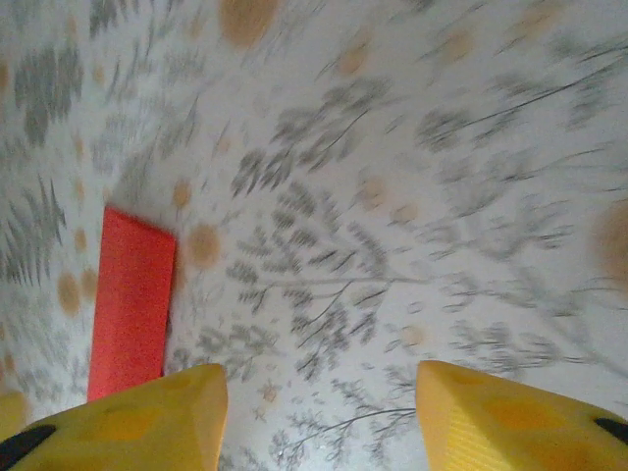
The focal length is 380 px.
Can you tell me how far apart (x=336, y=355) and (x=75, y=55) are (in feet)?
1.03

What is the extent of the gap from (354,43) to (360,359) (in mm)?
150

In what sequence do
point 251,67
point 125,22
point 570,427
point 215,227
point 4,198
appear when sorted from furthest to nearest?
point 4,198, point 125,22, point 215,227, point 251,67, point 570,427

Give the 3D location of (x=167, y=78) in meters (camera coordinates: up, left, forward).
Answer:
(0.103, 0.098, 0.250)

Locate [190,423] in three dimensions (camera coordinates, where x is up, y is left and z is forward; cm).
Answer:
(-3.4, 2.3, 6.9)

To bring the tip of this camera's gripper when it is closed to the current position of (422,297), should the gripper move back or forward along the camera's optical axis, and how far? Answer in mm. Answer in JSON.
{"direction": "forward", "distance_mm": 75}

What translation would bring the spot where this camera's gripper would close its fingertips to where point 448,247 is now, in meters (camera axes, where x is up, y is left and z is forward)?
(0.030, -0.054, 0.068)

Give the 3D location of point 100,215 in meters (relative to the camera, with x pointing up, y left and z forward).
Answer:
(0.016, 0.173, 0.305)

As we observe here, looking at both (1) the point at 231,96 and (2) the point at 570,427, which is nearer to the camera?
(2) the point at 570,427

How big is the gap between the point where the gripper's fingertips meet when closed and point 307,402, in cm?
12.7

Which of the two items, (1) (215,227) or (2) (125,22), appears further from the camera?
(2) (125,22)

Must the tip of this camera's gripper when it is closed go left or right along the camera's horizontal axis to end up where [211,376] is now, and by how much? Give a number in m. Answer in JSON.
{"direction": "left", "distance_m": 0.024}

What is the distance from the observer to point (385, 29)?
16.9 centimetres

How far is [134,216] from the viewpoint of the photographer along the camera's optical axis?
0.916ft

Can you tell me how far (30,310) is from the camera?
1.275 ft

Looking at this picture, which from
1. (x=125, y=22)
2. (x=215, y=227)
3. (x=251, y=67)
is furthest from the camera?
(x=125, y=22)

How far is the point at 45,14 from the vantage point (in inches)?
13.01

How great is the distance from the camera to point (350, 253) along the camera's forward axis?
18.6 cm

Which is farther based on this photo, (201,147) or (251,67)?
(201,147)

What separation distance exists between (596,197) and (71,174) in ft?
1.20

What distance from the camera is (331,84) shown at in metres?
0.19

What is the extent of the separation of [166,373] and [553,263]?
252 millimetres

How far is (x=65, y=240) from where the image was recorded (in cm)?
34.0

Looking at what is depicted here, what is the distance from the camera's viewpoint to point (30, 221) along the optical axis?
1.228ft

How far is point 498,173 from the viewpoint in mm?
149

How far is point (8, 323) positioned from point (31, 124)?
22.6 cm

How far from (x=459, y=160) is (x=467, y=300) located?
2.28 inches
